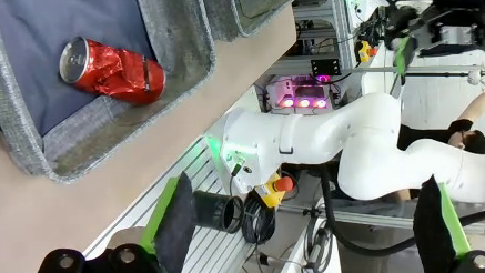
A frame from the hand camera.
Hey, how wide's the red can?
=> Approx. 0.058 metres.
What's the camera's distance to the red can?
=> Approx. 0.446 metres.
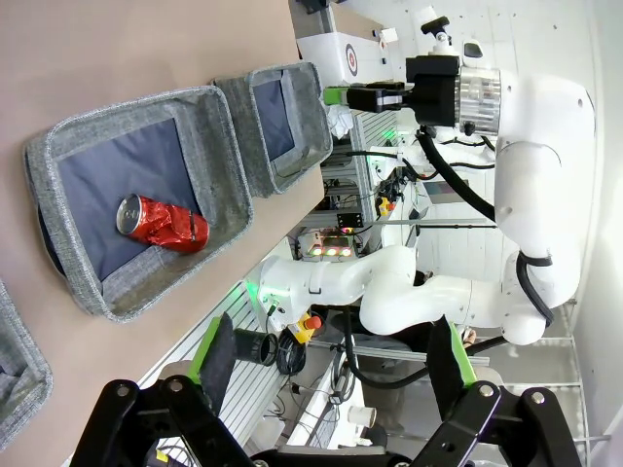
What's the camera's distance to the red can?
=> Approx. 0.443 metres.
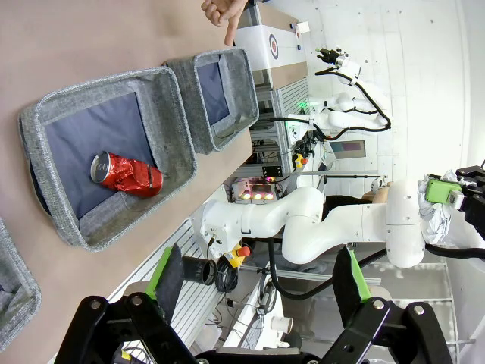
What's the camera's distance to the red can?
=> Approx. 0.470 metres.
